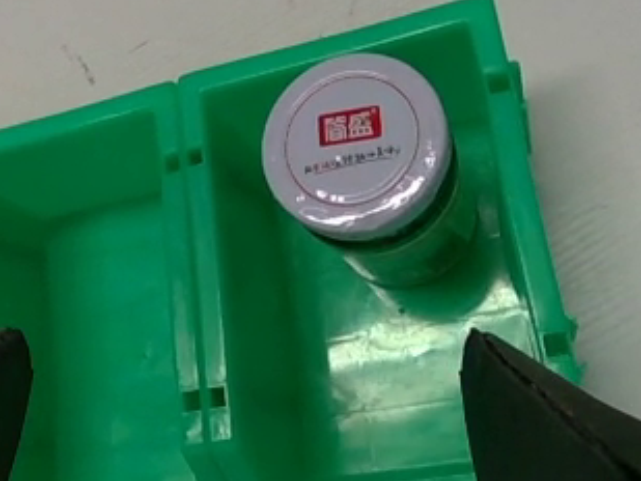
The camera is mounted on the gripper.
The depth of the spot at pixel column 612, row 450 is 9 centimetres.
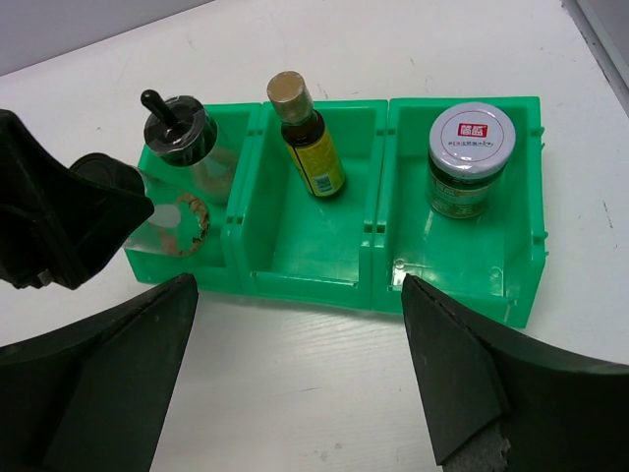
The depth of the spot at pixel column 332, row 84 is 45 centimetres.
